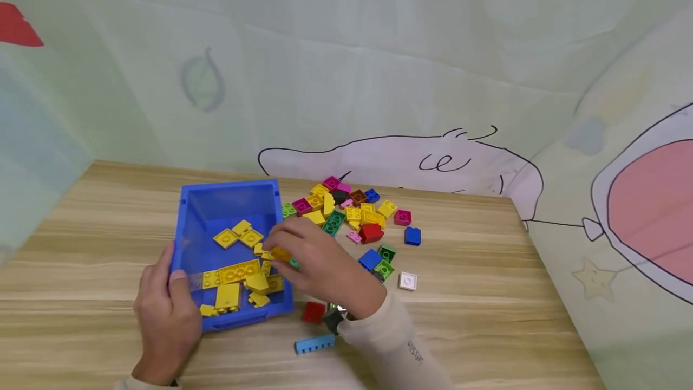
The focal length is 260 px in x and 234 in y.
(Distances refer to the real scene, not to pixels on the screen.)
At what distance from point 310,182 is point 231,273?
0.28 metres

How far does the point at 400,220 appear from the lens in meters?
0.60

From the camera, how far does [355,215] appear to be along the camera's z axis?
0.57m

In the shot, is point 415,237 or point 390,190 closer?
point 415,237

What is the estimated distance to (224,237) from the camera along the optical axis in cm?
48.2

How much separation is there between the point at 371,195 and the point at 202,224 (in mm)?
347

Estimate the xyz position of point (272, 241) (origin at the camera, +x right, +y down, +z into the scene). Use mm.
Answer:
(-103, 63, 320)

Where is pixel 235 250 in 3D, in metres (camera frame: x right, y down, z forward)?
(-0.220, 0.111, 0.478)

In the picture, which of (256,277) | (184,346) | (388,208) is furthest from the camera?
(388,208)

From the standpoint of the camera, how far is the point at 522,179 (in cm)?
67.3

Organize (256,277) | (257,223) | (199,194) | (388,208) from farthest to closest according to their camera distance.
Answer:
(388,208) > (257,223) > (199,194) > (256,277)

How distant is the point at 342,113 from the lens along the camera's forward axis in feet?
1.58

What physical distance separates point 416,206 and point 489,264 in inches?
8.25

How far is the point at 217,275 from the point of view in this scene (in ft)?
1.44

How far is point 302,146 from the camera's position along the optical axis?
1.768 feet

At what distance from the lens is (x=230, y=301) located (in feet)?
1.33

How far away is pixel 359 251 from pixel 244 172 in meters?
0.31

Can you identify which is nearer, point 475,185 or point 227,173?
point 227,173

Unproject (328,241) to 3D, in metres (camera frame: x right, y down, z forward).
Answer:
(-0.033, 0.059, 0.309)

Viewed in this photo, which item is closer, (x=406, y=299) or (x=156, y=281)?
(x=156, y=281)

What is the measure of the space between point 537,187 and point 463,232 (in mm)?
224

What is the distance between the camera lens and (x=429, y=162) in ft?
1.99

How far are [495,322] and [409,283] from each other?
0.584 feet
